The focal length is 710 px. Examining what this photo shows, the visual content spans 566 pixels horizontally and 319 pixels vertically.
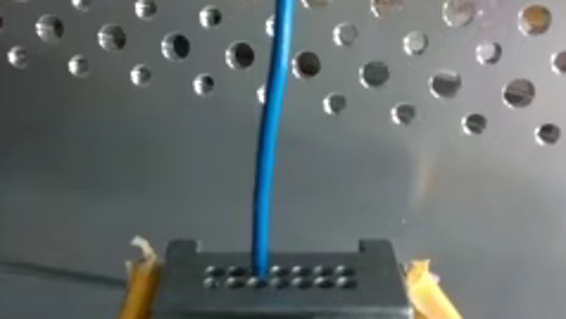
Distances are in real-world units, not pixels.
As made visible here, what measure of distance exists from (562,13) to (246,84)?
90 mm

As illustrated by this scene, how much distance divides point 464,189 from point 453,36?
0.144 ft

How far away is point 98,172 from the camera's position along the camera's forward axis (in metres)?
0.227

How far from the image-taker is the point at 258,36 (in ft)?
0.692

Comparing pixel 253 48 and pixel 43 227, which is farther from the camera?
pixel 43 227

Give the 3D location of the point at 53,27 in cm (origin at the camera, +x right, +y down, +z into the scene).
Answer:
(-7.1, -4.1, 22.1)

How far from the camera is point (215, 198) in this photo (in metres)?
0.223

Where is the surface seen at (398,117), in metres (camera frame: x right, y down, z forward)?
(0.034, -0.012, 0.211)

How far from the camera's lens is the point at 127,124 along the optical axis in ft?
0.730

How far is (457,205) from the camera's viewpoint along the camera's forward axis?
212 millimetres

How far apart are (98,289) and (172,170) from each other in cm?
4.9

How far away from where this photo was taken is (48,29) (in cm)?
22.2

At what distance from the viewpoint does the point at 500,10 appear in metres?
0.200

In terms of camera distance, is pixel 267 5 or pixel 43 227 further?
pixel 43 227

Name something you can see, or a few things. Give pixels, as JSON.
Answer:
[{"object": "blue cable", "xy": [272, 96]}]

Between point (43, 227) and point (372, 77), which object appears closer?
point (372, 77)

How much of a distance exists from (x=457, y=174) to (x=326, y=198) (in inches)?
1.54

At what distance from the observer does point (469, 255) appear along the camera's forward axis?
0.214 metres
